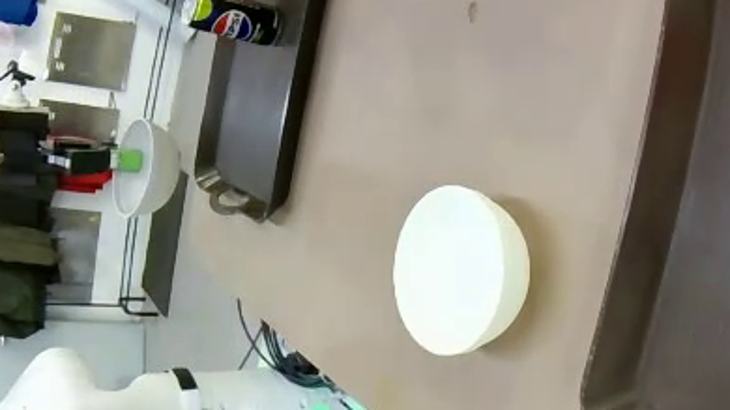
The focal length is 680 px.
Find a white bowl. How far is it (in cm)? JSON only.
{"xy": [463, 249], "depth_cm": 45.4}
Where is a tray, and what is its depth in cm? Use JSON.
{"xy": [259, 85], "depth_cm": 81.3}
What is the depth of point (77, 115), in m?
3.62
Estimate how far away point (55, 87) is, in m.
3.51
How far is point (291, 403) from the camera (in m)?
0.94
